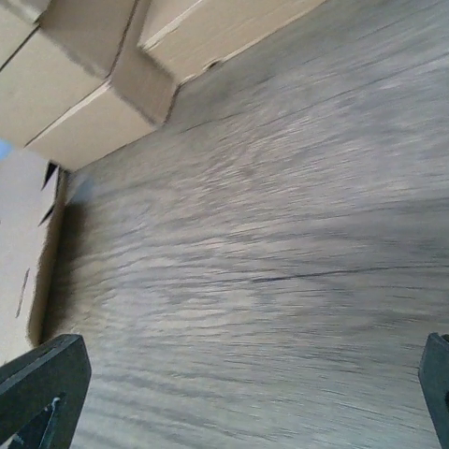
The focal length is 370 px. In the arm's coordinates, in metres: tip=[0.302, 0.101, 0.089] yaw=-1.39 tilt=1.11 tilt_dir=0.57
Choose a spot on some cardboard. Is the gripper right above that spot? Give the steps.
Cardboard: pixel (189, 35)
Where the gripper would land: (371, 386)
Error right in the image ≈ -0.093 m
Error up in the image ≈ 0.274 m
Image right, in the arm's axes = (cos(yaw), sin(yaw)) = (cos(-1.39), sin(-1.39)) = (0.180, -0.984)
Image up, in the arm's axes = (-sin(yaw), cos(yaw)) = (0.984, 0.180)
Move = error right · image right + error up · image up = -0.093 · (0.180, -0.984) + 0.274 · (0.984, 0.180) = (0.253, 0.141) m
Goal = tip + move = (0.302, 0.101) + (0.253, 0.141) = (0.555, 0.242) m
Distance to move = √(0.253² + 0.141²) = 0.290 m
Lined up (within 0.02 m)? 0.290 ≥ 0.02, so no
